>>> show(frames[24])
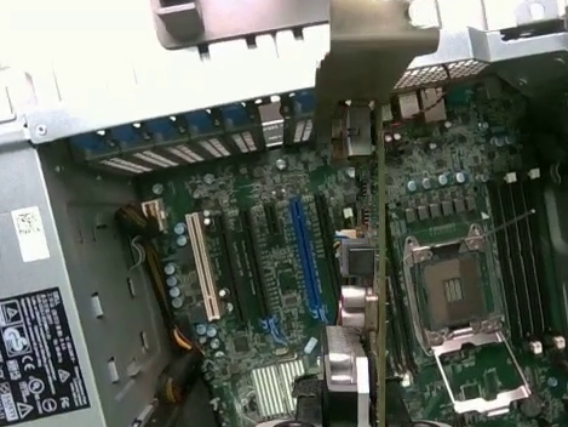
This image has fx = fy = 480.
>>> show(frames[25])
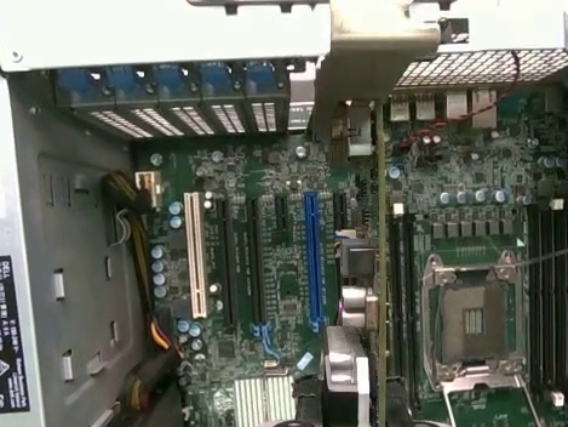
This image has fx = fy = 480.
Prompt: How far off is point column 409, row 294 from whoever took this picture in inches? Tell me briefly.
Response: That's 13.2 inches.

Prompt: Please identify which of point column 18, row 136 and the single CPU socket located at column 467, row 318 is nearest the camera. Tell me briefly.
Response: It's point column 18, row 136.

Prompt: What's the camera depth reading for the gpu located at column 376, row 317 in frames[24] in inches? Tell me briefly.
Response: Looks like 5.2 inches.

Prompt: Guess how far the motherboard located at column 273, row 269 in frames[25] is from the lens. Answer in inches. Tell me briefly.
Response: It's roughly 13.4 inches from the lens.

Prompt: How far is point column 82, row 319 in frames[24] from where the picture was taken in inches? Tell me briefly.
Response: Approximately 9.8 inches.

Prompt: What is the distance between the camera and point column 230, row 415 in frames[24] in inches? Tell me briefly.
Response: Roughly 15.3 inches from the viewpoint.

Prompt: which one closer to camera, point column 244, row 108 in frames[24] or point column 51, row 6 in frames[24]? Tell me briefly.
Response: Point column 244, row 108 in frames[24] is in front.

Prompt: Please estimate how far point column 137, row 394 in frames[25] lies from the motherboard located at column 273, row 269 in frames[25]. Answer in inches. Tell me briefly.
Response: Just about 4.8 inches.

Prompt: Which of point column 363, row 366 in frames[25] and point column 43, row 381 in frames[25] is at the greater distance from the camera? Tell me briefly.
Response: Point column 43, row 381 in frames[25] sits farther back.

